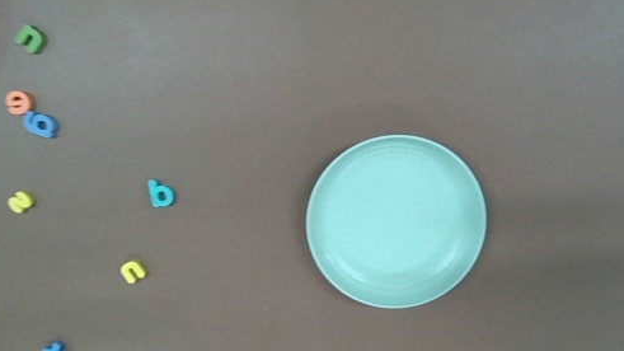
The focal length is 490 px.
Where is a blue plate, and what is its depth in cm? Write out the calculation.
Pixel: (398, 211)
Opposite edges: (306, 221), (486, 221)
Size in pixels = 486 - 306 = 180 px
Real size: about 19.9 cm
Depth = focal length * real size / size in pixels = 490 * 19.9 / 180 = 54.2 cm
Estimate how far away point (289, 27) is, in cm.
52.8
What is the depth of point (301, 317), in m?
0.599
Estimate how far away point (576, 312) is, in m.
0.589
